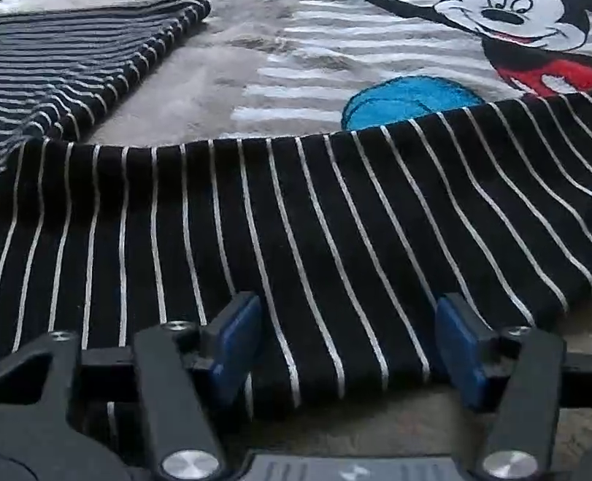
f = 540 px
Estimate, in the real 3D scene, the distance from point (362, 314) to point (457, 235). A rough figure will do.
0.04 m
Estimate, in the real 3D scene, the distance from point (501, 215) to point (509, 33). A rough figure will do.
0.19 m
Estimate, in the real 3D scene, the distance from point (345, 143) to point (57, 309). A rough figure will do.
0.12 m
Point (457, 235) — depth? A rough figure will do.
0.17 m
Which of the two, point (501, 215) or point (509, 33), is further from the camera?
point (509, 33)
